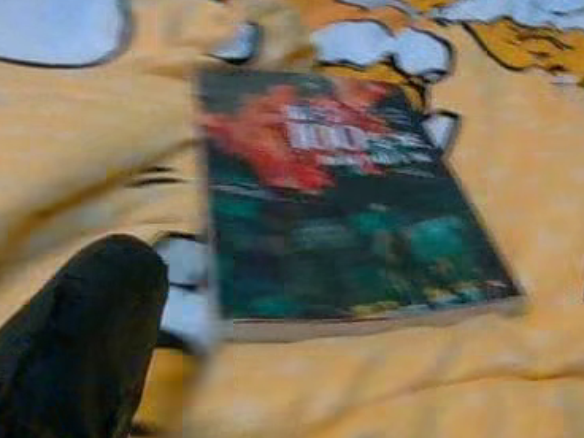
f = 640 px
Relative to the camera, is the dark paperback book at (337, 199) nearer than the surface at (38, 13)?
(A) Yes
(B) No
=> (A) Yes
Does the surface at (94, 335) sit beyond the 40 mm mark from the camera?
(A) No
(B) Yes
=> (B) Yes
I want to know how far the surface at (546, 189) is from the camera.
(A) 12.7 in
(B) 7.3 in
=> (A) 12.7 in
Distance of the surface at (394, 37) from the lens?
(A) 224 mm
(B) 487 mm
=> (B) 487 mm
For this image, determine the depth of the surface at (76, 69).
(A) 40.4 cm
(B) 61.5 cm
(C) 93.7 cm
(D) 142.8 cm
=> (A) 40.4 cm
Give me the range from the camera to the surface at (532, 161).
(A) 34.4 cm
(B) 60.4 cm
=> (A) 34.4 cm
